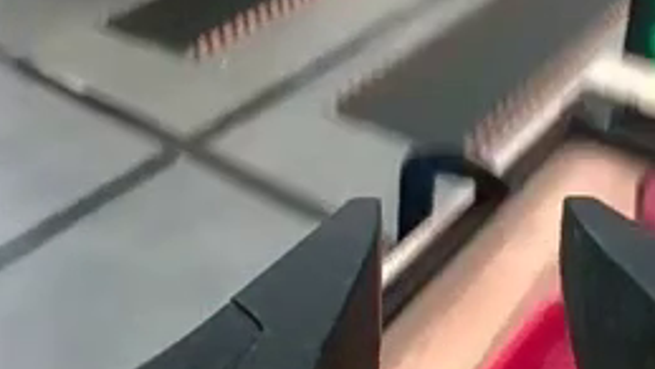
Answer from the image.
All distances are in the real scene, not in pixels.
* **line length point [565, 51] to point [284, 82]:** 0.93 meters
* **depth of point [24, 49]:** 2.79 meters
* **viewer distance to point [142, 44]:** 2.81 meters
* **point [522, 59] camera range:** 2.63 meters
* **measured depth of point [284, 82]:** 2.57 meters
